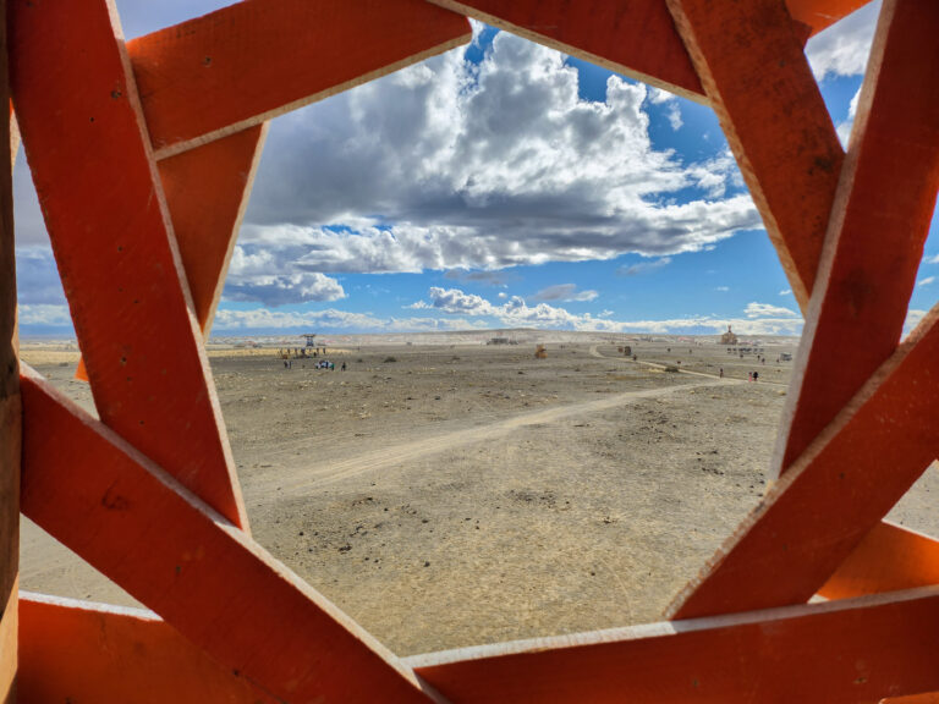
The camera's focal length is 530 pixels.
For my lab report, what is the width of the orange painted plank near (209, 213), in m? 0.099 meters.
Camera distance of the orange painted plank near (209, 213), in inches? 28.1 inches.
